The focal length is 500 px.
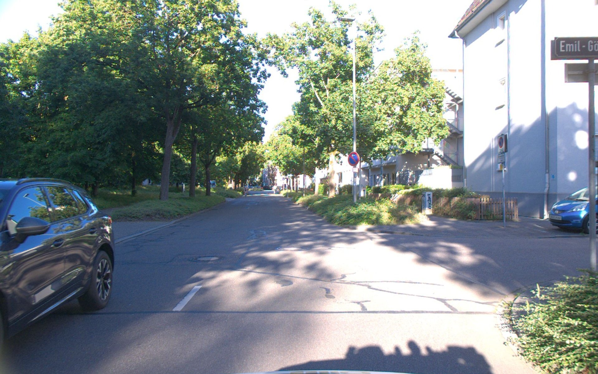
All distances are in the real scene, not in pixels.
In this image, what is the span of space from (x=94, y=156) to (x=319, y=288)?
2824 centimetres

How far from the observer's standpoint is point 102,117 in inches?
1207

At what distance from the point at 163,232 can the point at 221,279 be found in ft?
28.6

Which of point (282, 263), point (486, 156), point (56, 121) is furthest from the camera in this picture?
point (56, 121)

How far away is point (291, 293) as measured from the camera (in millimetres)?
7221

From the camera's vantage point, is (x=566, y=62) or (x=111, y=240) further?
(x=566, y=62)

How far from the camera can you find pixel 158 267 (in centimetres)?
938

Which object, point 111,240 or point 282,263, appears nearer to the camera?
point 111,240

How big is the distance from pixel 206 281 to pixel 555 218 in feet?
42.8

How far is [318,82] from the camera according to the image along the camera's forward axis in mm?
36687

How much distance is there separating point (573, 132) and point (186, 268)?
17.0 meters

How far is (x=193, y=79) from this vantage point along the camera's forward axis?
22.7 m

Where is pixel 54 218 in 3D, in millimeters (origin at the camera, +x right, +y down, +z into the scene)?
(-2453, 327, 4945)

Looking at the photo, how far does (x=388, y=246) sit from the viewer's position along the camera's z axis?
474 inches

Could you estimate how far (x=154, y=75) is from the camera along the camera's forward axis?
1069 inches

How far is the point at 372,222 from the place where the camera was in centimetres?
1924

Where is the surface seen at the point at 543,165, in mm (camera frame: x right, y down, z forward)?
(9983, -742, 20903)

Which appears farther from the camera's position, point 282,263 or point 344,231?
point 344,231

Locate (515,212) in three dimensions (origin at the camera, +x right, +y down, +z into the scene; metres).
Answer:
(8.34, 1.08, 19.84)

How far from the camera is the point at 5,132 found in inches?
938

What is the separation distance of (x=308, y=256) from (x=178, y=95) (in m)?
18.3

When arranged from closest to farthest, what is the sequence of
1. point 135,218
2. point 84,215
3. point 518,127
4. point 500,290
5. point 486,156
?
1. point 84,215
2. point 500,290
3. point 135,218
4. point 518,127
5. point 486,156

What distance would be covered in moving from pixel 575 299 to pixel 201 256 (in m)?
7.64
